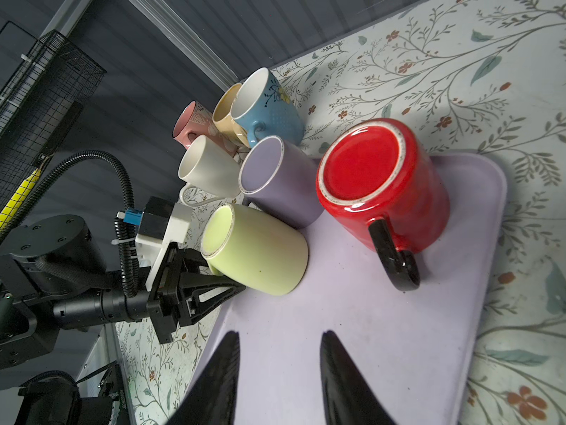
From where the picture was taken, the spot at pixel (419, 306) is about 19.3 cm away.
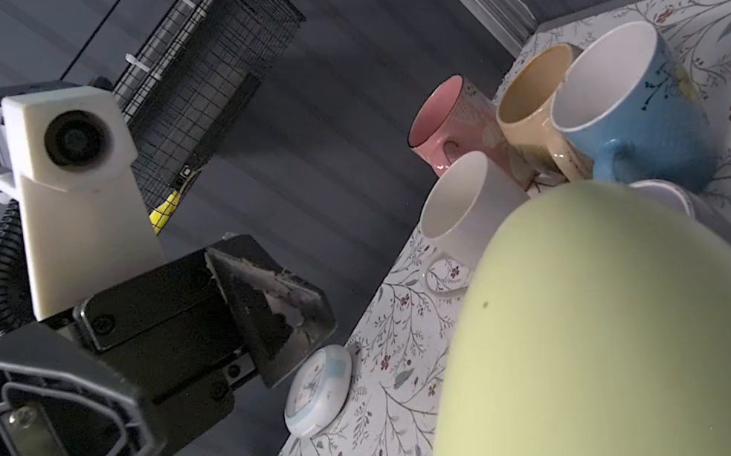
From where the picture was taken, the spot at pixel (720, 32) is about 37.4 cm away.
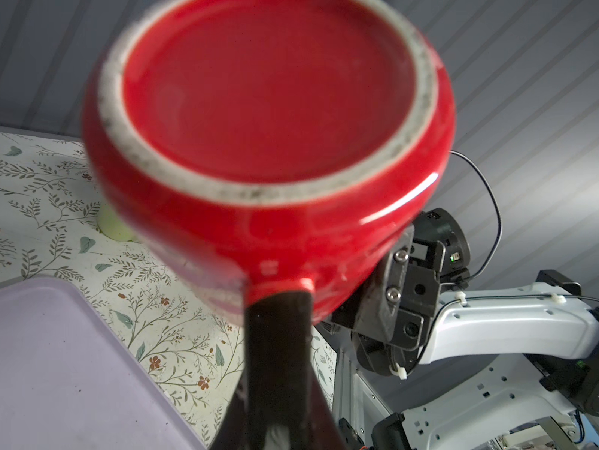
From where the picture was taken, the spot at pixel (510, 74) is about 56.4 cm away.
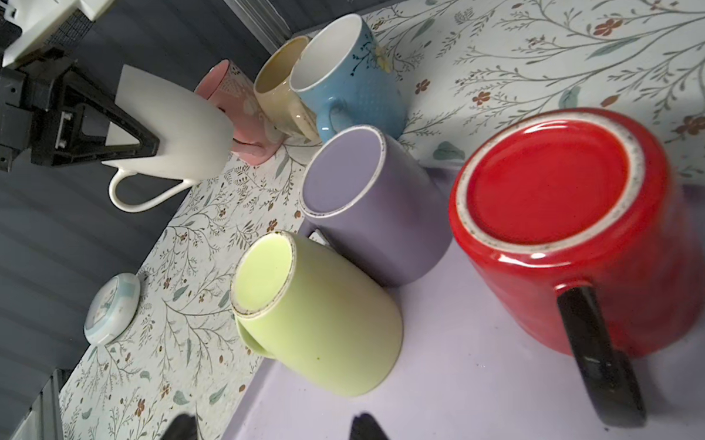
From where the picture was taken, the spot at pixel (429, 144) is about 37.4 cm away.
